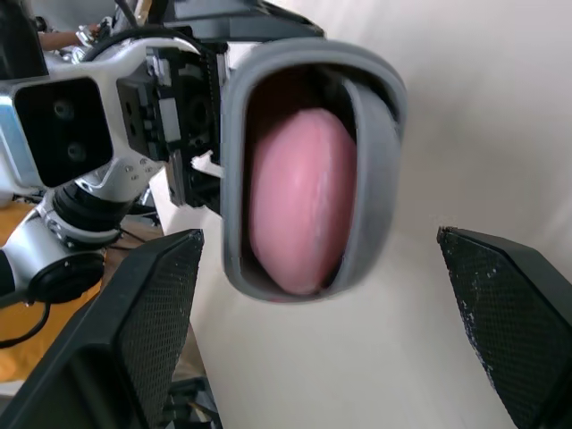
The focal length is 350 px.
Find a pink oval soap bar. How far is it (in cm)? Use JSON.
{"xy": [302, 187], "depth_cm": 7.3}
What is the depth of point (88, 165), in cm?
15.6
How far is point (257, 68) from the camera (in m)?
0.077
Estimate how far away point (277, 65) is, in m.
0.078
